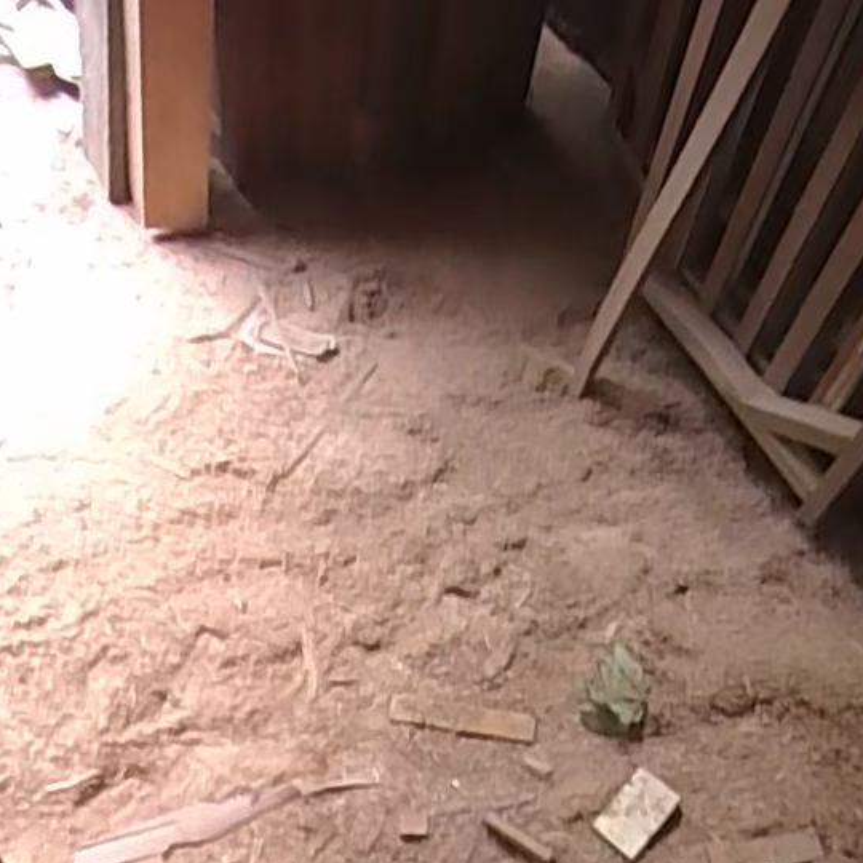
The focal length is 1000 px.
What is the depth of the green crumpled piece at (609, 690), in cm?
128.6
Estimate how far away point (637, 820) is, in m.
1.195
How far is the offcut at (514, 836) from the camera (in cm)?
123.1
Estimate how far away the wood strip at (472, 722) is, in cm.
130.1
